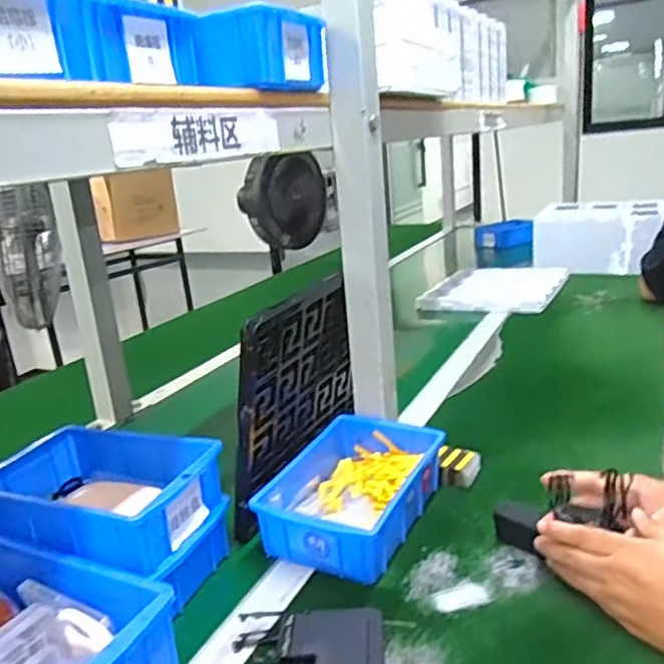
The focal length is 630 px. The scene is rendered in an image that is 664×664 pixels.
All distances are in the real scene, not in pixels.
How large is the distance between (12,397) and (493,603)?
957mm

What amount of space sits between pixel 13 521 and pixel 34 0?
41.9cm

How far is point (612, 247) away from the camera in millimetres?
1638

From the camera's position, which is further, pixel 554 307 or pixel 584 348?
pixel 554 307

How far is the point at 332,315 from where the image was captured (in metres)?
0.73

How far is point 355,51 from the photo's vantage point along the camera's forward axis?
62.7 cm

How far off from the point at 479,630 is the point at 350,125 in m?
0.49

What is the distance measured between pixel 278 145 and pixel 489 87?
92.2 cm

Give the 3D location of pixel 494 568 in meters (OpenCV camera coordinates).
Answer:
(0.150, 0.218, 0.579)

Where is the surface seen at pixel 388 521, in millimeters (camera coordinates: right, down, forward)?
(53, 176, 584)

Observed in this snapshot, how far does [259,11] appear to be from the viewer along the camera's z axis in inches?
20.47

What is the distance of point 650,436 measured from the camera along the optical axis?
0.79 metres

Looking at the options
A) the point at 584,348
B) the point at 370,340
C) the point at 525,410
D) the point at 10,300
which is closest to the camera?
the point at 370,340

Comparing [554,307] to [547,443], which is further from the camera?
[554,307]

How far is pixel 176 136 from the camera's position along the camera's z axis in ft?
1.49

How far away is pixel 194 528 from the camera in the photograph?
22.36 inches

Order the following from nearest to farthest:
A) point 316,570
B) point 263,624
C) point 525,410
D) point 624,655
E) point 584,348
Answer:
point 624,655 → point 263,624 → point 316,570 → point 525,410 → point 584,348

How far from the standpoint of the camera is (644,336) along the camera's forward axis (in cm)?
110.9

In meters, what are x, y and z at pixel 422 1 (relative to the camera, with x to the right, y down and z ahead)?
(0.141, -0.513, 0.974)

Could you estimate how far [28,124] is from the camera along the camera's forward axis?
36.3 cm

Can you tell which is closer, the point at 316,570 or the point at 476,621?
the point at 476,621

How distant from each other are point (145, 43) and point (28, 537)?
0.42 meters

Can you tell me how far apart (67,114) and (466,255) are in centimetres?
248.7
